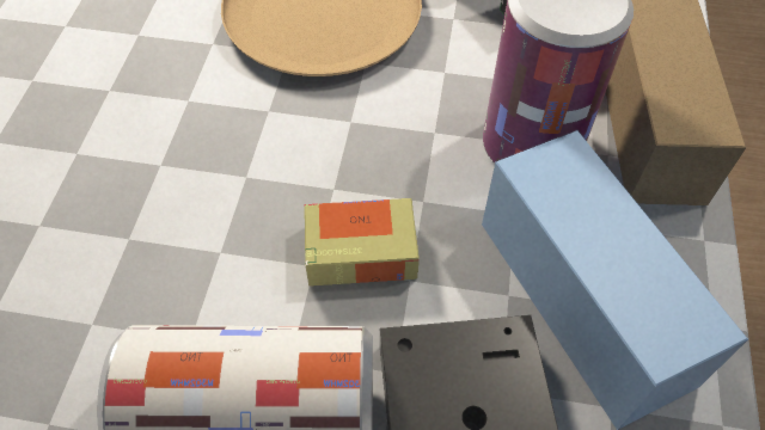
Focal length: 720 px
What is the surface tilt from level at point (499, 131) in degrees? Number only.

90

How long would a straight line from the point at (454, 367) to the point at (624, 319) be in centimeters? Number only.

8.7

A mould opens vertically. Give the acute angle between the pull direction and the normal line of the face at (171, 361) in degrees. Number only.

6

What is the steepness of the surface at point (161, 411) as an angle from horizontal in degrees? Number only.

32

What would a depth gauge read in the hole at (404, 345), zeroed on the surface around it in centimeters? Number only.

0.4

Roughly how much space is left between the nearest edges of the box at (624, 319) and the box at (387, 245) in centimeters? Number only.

4.3

